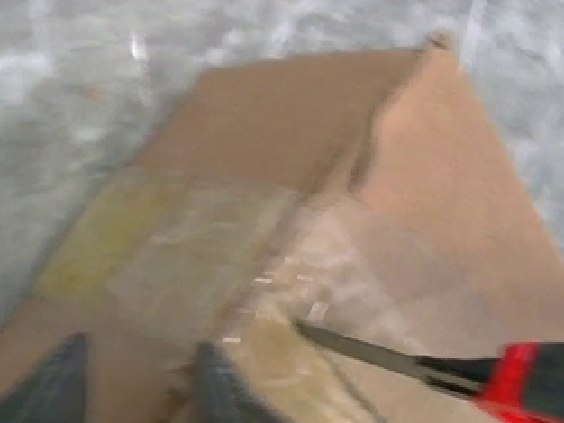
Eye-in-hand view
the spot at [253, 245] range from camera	6.5 in
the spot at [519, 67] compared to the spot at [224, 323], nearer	the spot at [224, 323]
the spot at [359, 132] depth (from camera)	6.9 in
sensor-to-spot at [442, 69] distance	7.5 in
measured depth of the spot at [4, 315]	8.7 in
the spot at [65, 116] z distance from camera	9.1 in
